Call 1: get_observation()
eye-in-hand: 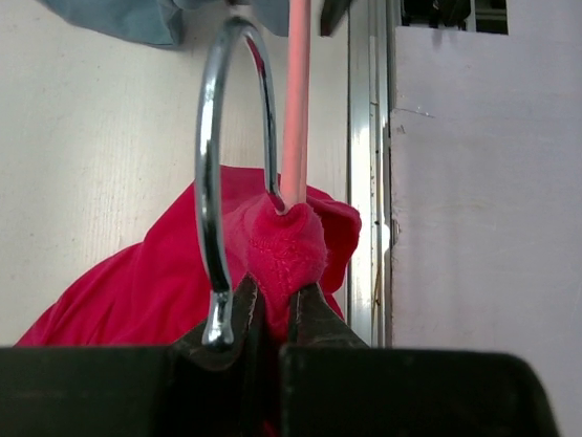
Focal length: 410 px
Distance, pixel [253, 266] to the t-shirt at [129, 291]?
approx. 27.8 centimetres

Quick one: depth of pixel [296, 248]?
approx. 11.8 centimetres

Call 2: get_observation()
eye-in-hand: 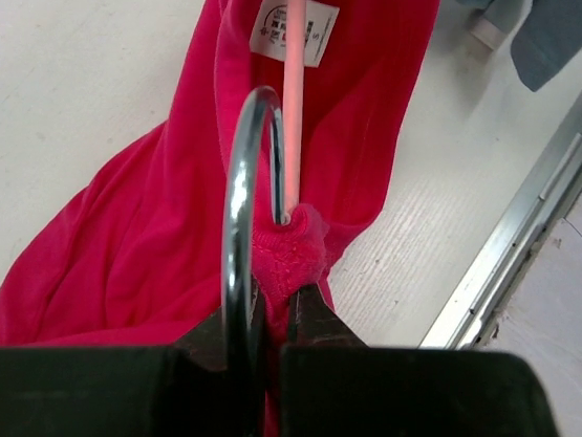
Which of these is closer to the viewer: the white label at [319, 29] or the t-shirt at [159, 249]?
the white label

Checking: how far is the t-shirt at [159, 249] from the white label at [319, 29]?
approx. 20.9 centimetres

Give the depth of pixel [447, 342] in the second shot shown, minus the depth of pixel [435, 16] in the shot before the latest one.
-8.7 centimetres

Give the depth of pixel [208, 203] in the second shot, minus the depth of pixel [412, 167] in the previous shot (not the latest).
-8.9 centimetres

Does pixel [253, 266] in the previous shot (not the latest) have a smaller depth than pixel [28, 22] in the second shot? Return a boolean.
true

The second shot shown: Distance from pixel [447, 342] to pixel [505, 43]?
approx. 27.4 centimetres

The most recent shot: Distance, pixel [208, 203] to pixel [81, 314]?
approx. 12.6 centimetres

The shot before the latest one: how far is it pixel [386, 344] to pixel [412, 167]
approx. 17.1 centimetres

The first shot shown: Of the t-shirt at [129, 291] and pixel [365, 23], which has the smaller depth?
the t-shirt at [129, 291]

